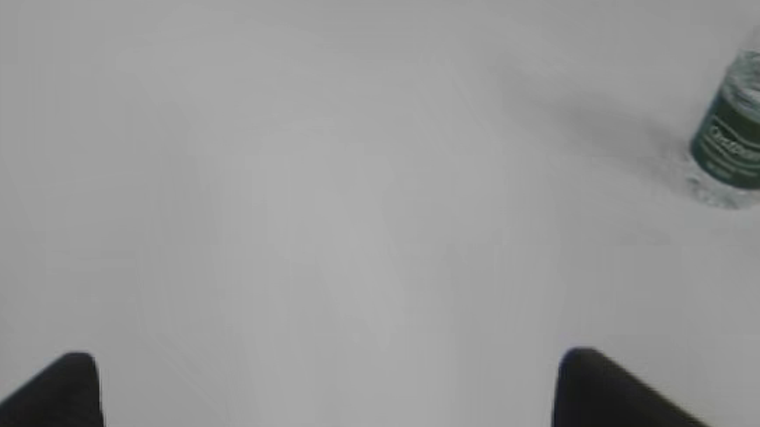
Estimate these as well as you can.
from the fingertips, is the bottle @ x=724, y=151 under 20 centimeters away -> No
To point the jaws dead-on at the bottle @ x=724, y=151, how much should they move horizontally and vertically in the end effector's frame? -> Right: 26.2 centimeters and down: 5.7 centimeters
